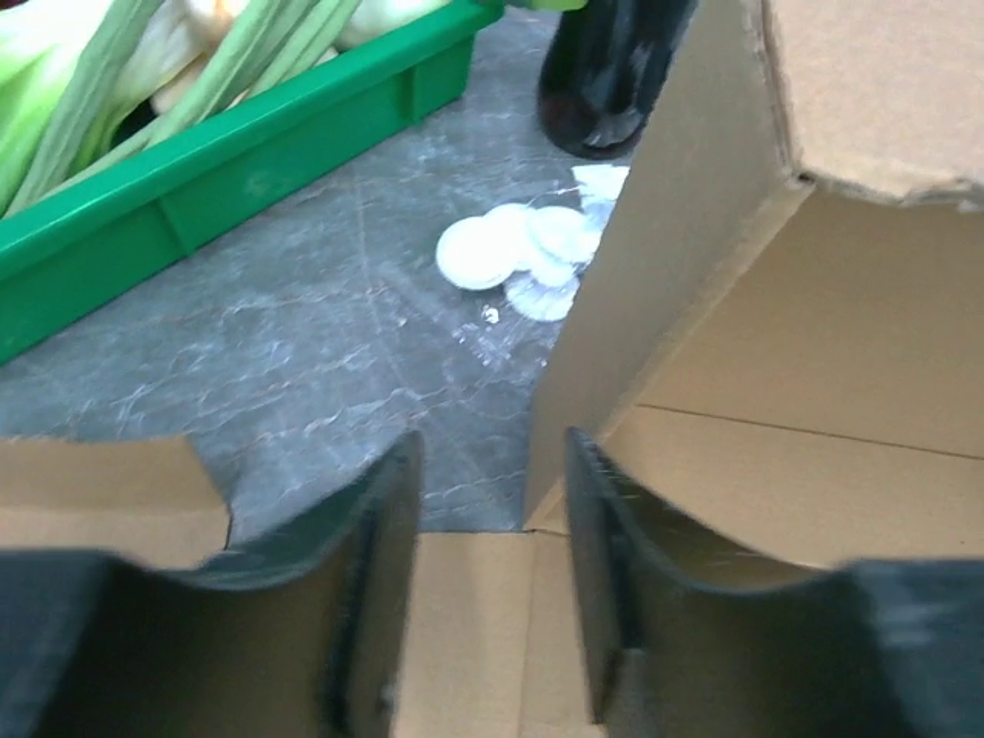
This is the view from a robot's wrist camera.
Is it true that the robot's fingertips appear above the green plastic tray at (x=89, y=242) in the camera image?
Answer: No.
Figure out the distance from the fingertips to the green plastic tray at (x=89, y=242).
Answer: 17 cm.
